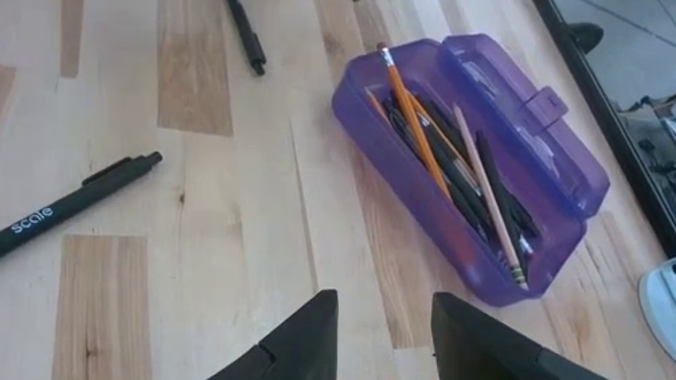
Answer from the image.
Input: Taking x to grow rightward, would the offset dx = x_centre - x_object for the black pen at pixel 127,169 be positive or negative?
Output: positive
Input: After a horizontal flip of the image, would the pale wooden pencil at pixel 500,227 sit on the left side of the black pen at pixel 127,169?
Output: yes
